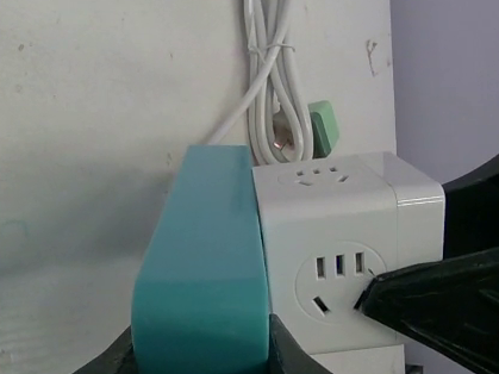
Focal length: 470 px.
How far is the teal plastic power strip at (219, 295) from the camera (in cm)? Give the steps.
Real size ≈ 3.0 cm
Opposite edges: (133, 295), (267, 295)
Size in the image = 267 - 133 = 134 px
Distance from the camera = focal length · real size / size in the image = 470 · 3.0 / 134 = 10.5 cm
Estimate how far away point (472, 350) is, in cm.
15.3
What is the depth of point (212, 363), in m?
0.106
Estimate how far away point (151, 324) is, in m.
0.103
